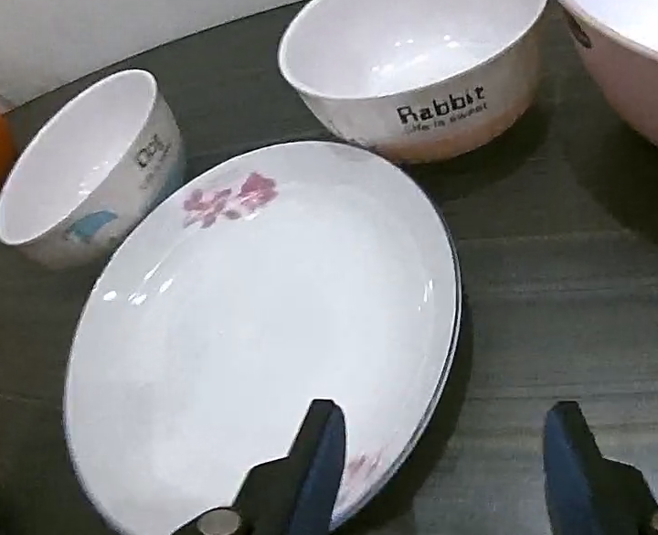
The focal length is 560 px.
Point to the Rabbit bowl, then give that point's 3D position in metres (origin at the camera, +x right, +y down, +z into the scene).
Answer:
(417, 53), at (0.040, -0.103, 0.256)

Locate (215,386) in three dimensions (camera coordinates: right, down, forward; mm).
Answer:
(-45, 45, 214)

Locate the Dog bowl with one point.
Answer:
(88, 172)

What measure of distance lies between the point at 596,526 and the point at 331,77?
216 millimetres

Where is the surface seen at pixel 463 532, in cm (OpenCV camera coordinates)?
(3.9, 8.2, 15.6)

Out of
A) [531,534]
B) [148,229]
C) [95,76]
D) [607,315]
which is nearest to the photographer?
[531,534]

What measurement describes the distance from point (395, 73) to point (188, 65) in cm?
19.8

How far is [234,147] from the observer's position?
306mm

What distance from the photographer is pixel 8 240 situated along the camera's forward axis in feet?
0.800

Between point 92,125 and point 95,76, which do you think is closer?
point 92,125

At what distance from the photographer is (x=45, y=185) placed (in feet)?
0.968

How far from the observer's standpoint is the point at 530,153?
222 millimetres

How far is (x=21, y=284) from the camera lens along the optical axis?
0.333 meters

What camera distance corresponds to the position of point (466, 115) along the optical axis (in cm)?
19.0

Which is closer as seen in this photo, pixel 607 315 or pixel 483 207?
pixel 607 315

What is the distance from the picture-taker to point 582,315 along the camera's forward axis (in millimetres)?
177

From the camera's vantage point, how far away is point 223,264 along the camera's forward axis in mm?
242

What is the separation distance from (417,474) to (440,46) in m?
0.191

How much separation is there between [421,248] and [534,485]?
0.280ft
